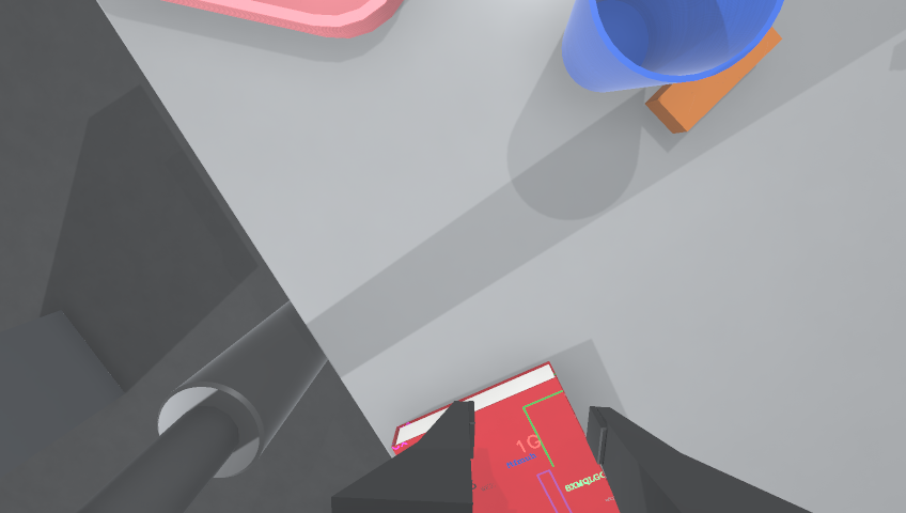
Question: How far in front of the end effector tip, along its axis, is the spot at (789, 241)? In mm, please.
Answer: ~180mm

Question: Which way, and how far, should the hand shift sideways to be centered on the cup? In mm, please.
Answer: 102mm right

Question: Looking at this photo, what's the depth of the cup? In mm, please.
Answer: ~273mm

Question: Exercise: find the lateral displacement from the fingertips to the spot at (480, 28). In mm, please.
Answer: 14mm left

